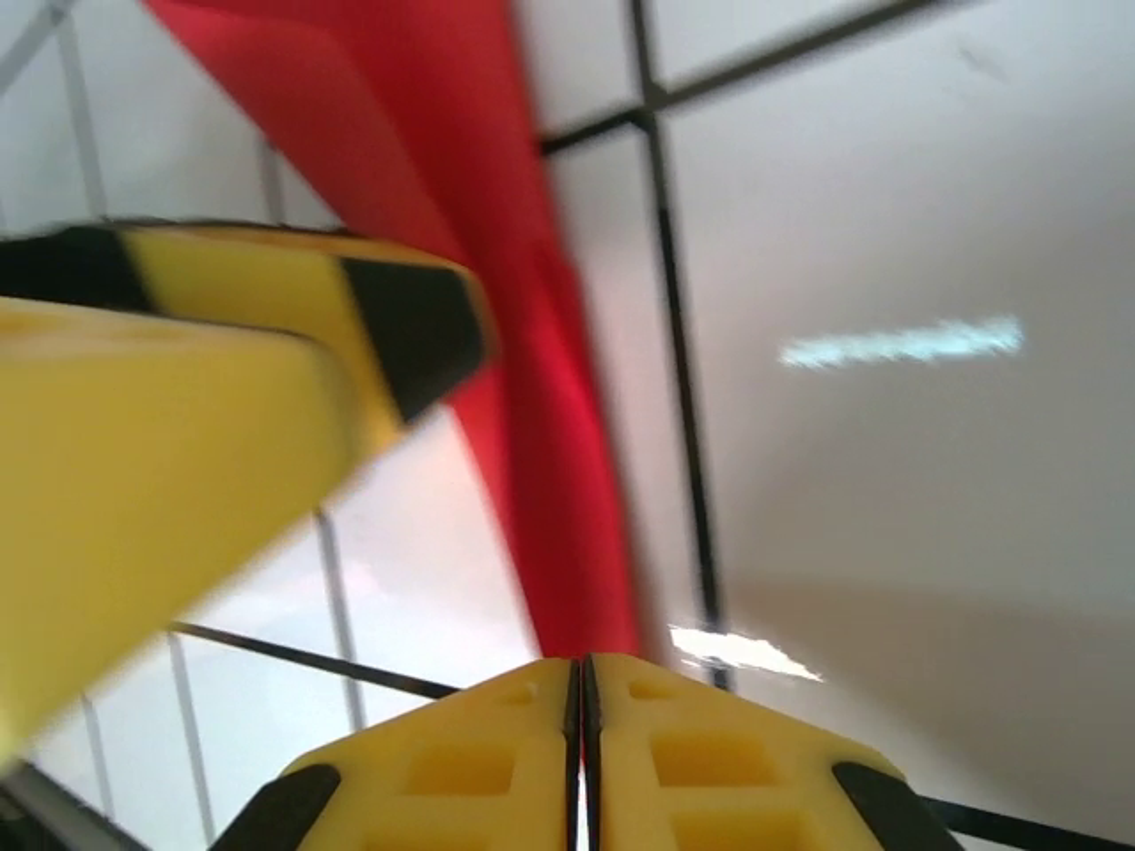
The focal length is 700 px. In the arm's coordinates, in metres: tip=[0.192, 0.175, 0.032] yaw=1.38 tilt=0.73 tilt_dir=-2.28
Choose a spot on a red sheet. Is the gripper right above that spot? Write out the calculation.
Red sheet: at (392, 98)
Spot straight below the gripper: (672, 632)
Gap right in the image ≈ -0.052 m
Gap up in the image ≈ 0.092 m
Image right, in the arm's axes = (cos(yaw), sin(yaw)) = (cos(1.38), sin(1.38)) = (0.190, 0.982)
Image up, in the arm's axes = (-sin(yaw), cos(yaw)) = (-0.982, 0.190)
Move = gap right × image right + gap up × image up = -0.052 × (0.190, 0.982) + 0.092 × (-0.982, 0.190) = (-0.100, -0.034) m
Target = tip + move = (0.192, 0.175) + (-0.100, -0.034) = (0.092, 0.141) m
Distance to move = √((-0.100)² + (-0.034)²) = 0.106 m
Lined up (within 0.02 m)? 0.106 ≥ 0.02, so no
